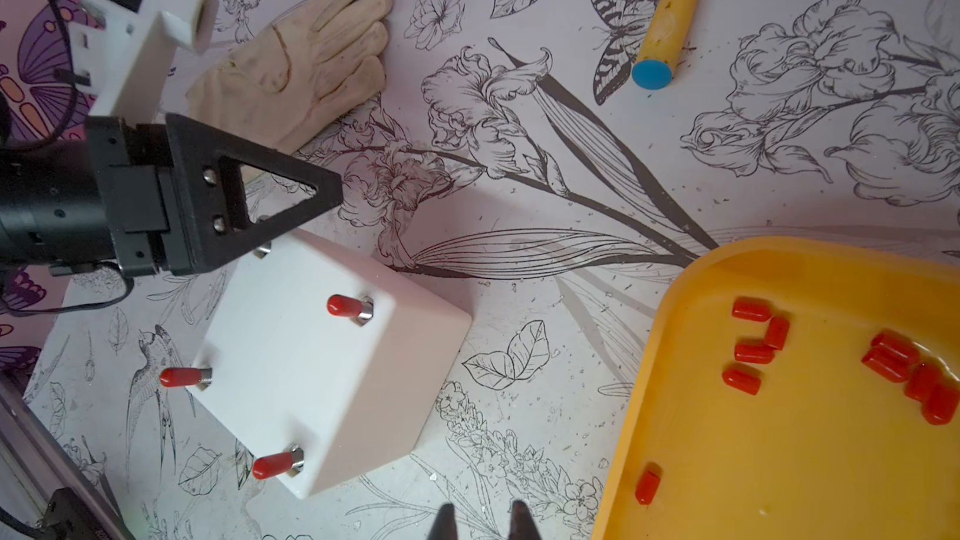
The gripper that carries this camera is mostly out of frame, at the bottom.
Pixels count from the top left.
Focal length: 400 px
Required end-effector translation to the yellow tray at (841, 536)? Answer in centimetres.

18.8 centimeters to the right, 10.7 centimeters down and 7.4 centimeters forward to reach the yellow tray at (841, 536).

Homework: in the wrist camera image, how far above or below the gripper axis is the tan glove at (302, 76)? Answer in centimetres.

Should be 9.7 centimeters up.

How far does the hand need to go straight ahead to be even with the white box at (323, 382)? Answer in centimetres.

Estimated 10.0 centimeters.

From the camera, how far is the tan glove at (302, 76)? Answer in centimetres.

The depth is 37.9 centimeters.

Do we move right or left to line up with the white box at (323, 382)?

Left!

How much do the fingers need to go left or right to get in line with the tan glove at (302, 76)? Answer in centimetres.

Should be 17.1 centimeters to the left.

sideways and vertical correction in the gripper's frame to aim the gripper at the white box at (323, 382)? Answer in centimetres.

In gripper coordinates, pointing the fingers straight at the white box at (323, 382) calls for a shift of 8.0 centimeters to the left and 3.7 centimeters down.

